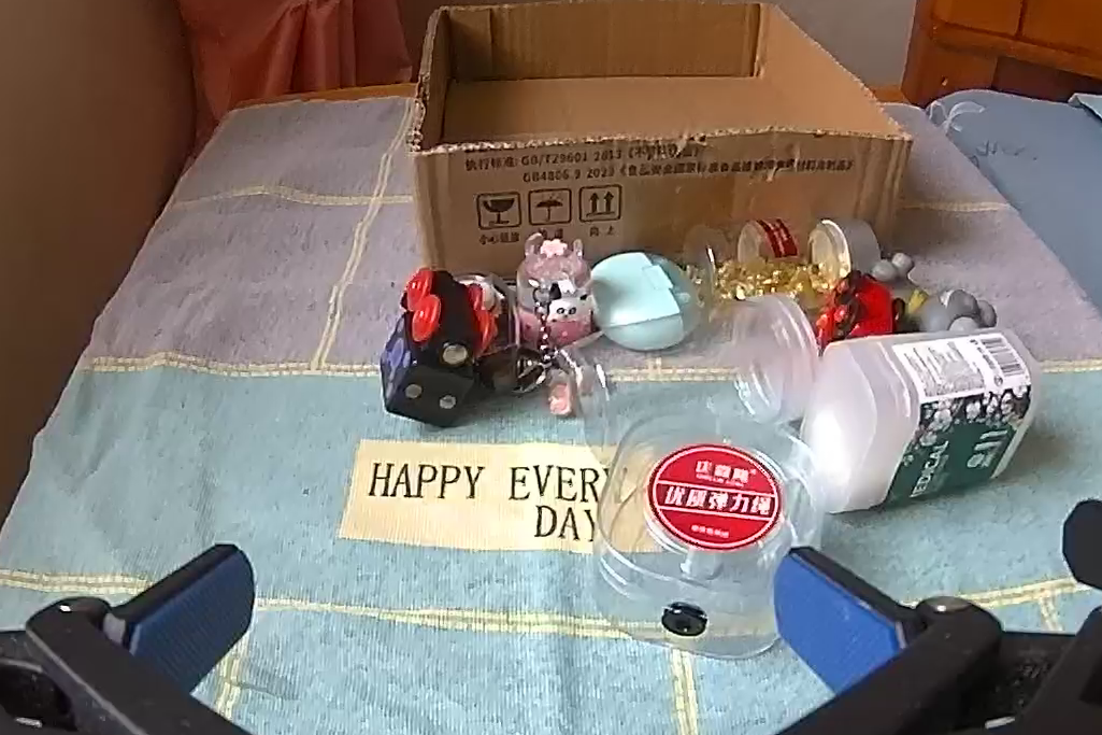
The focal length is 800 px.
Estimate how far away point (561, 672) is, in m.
0.246
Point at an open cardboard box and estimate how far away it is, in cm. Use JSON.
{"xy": [660, 169], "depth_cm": 36.1}
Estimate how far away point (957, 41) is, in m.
0.799
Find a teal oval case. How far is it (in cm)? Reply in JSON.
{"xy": [639, 300], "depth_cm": 35.5}
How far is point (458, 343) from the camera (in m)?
0.306
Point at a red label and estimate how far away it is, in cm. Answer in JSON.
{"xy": [703, 535], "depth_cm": 23.8}
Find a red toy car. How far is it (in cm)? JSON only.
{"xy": [859, 309], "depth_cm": 30.2}
